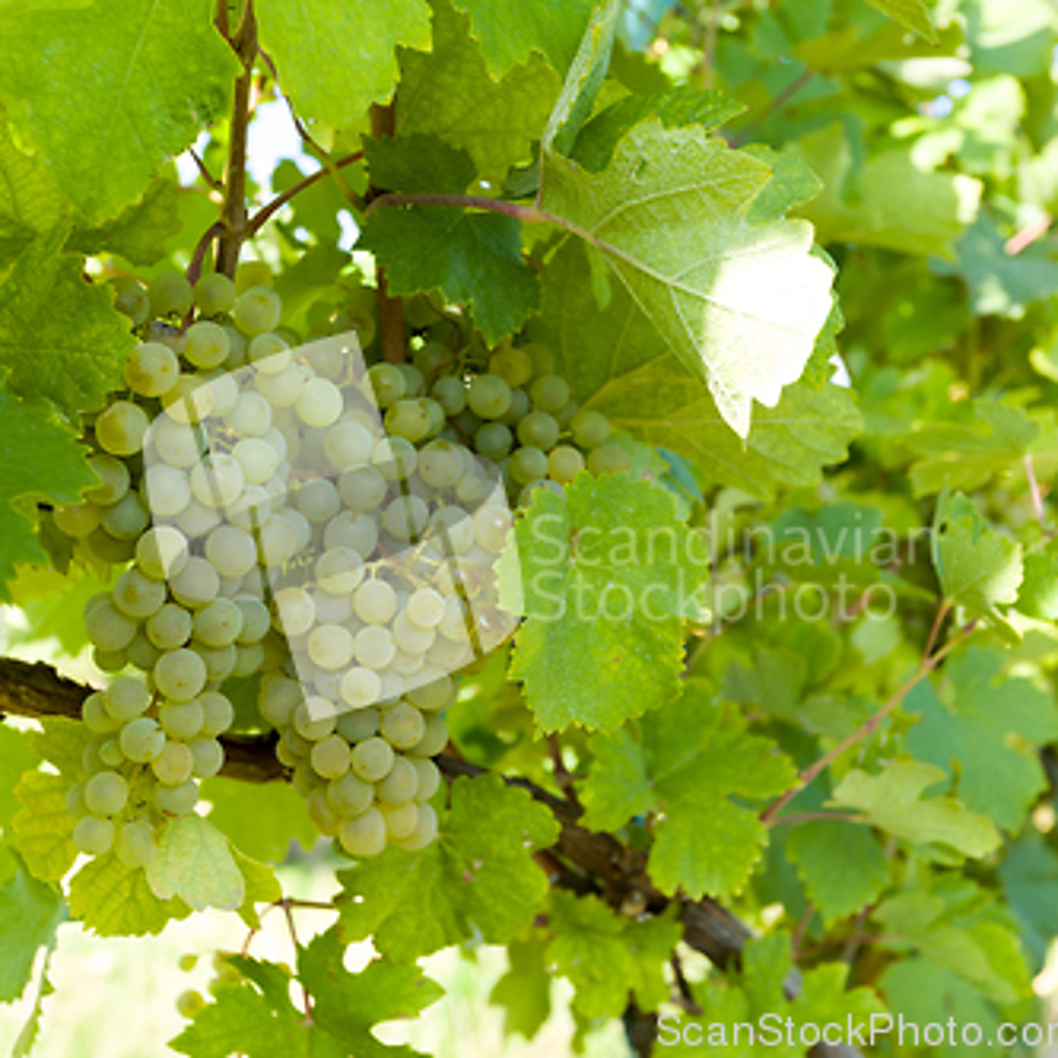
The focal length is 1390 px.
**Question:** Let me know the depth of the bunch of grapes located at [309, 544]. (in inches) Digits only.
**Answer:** 15.1

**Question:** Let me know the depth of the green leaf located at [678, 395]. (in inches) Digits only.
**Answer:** 17.2

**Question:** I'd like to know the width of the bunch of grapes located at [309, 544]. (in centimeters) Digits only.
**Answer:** 12.0

